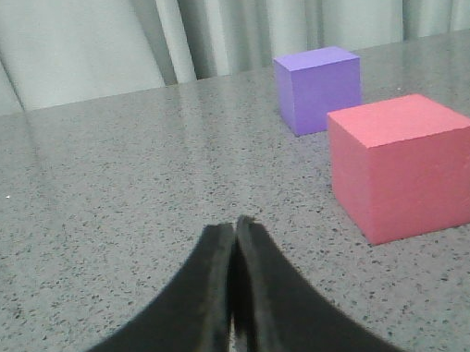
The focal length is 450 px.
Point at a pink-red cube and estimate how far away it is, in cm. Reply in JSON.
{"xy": [405, 151], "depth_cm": 22.6}
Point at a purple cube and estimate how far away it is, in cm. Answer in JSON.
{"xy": [317, 80], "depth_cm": 38.0}
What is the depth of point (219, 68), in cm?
65.5
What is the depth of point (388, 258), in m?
0.23
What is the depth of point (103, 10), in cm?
59.0
